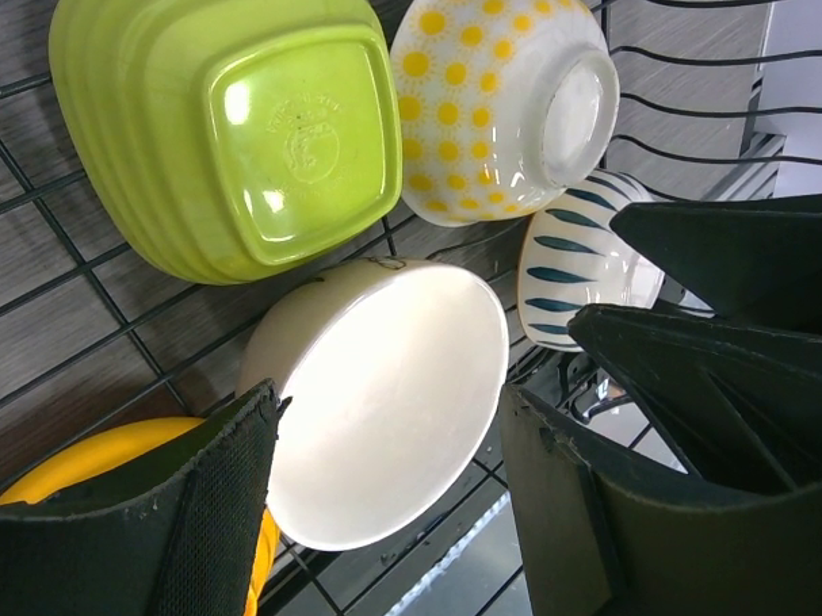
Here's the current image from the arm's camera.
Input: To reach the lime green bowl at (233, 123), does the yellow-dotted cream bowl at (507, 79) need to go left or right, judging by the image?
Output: left
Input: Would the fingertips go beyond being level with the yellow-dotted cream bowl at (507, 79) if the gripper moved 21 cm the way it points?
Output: yep
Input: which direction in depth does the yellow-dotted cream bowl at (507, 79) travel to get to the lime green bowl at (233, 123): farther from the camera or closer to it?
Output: closer
